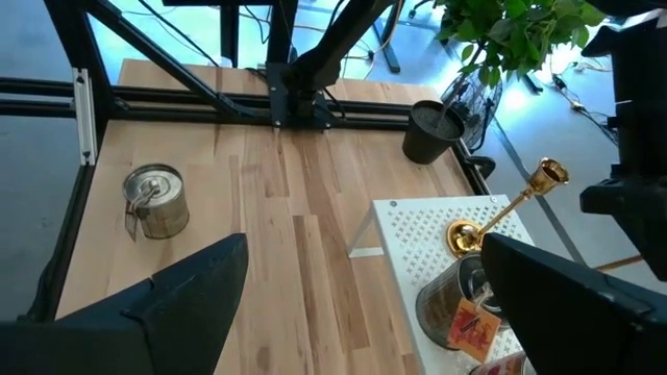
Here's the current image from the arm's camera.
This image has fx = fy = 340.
The lateral move that lines the hand up with the squat silver cylinder seen at (153, 189) is 26.9 centimetres to the left.
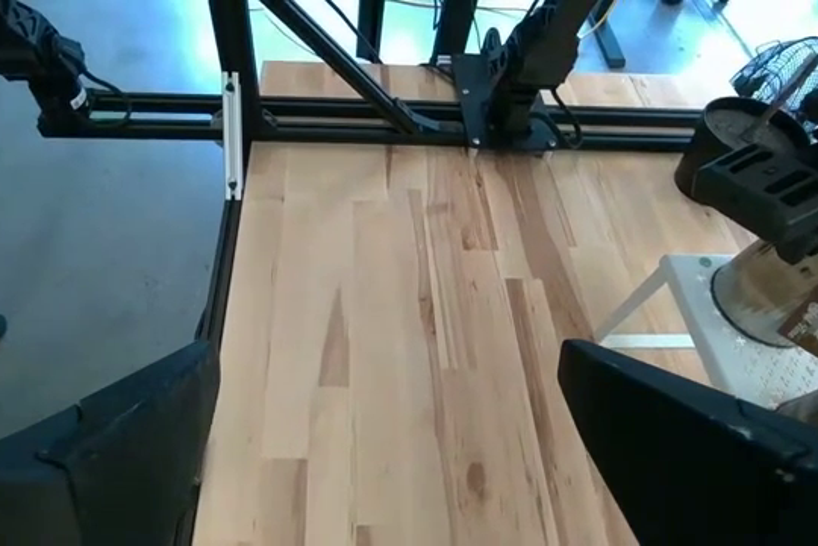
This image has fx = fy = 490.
The lateral move that lines the hand up with the cylinder seen at (762, 287) is 28.2 centimetres to the right.
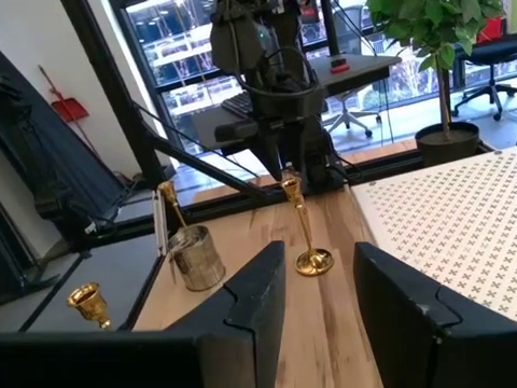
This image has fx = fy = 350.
The lateral move that lines the hand up with the gold holder seen at (85, 300) is 21.7 centimetres to the left.
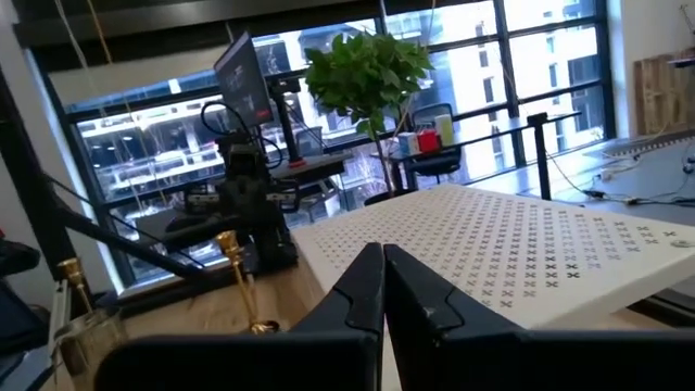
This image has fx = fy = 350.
The lateral move that lines the hand up with the gold holder seen at (228, 235) is 18.3 centimetres to the left.
